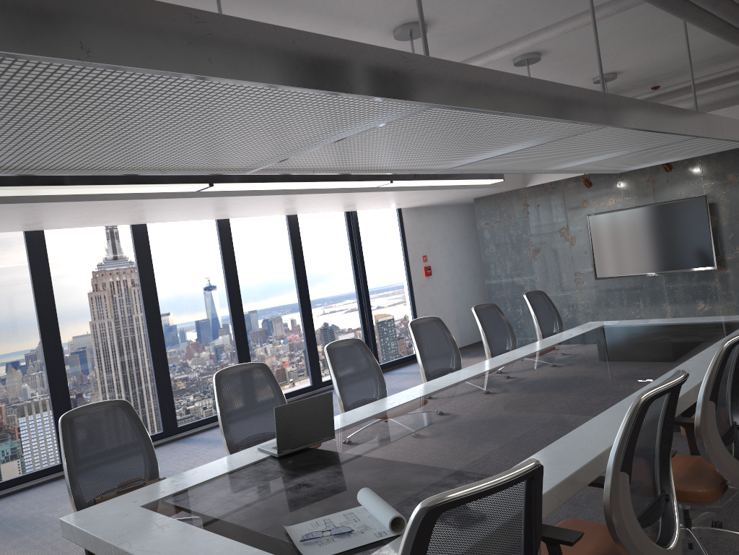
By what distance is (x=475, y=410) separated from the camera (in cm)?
385

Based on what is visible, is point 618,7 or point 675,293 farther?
point 675,293

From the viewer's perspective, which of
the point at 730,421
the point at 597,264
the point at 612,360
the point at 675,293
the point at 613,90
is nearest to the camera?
the point at 730,421

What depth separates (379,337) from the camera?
10.1 meters

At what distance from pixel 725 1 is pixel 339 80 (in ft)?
8.28

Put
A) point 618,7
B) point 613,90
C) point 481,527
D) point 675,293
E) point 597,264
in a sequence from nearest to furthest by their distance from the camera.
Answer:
point 481,527
point 618,7
point 613,90
point 675,293
point 597,264

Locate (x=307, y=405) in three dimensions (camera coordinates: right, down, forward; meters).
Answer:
(-0.34, 0.70, 3.51)

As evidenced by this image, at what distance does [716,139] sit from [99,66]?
16.4 feet

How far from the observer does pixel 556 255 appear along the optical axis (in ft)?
32.0

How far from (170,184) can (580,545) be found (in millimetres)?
3441

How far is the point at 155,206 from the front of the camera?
19.7ft

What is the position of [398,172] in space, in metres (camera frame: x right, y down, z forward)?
(0.20, -0.72, 4.39)

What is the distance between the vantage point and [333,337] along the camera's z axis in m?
9.47

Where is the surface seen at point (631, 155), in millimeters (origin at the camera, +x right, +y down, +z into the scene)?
(2278, -1065, 5572)

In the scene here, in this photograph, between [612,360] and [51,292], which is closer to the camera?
[612,360]

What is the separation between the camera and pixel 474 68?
276 centimetres

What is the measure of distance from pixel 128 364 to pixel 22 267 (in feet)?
5.04

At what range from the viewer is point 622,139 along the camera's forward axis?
14.8ft

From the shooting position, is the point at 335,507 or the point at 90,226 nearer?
the point at 335,507

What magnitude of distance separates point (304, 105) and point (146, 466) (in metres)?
2.30

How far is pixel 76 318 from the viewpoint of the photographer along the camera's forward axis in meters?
6.91

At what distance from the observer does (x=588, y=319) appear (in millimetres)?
9510

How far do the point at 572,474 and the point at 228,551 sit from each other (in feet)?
4.50
